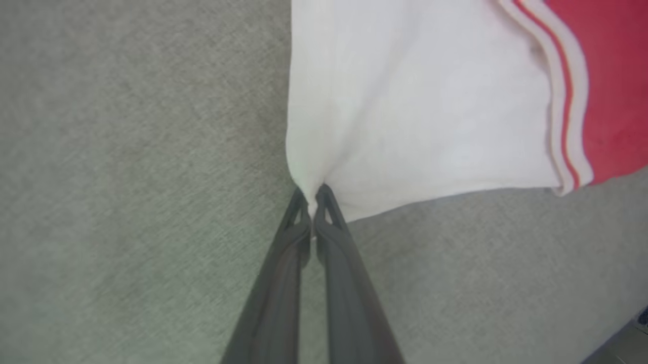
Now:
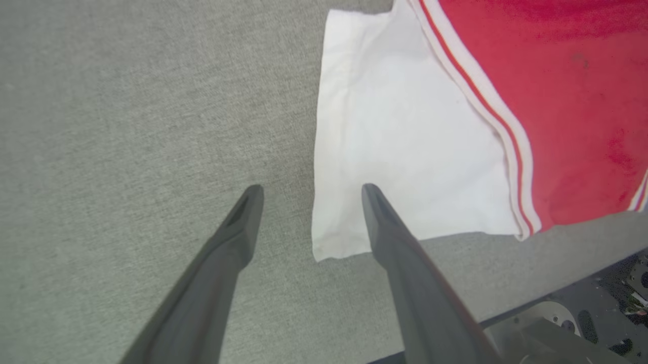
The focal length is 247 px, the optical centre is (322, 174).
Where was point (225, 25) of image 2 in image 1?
[114, 285]
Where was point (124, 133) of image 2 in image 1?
out of view
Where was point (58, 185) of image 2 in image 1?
out of view
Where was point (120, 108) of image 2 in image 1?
out of view
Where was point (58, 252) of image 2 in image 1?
out of view
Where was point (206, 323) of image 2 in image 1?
on the gripper
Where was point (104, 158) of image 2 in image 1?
out of view
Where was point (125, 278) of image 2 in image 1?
out of view
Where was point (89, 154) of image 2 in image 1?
out of view
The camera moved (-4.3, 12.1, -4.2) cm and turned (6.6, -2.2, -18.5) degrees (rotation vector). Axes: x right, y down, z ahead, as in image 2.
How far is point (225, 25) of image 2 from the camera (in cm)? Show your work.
In image 1: (114, 285)
Lens distortion: too large to triangulate
Depth by eye ≈ 14.7 cm
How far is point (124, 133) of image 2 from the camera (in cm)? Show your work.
In image 1: out of view, so can't triangulate
Depth by eye ≈ 14.1 cm
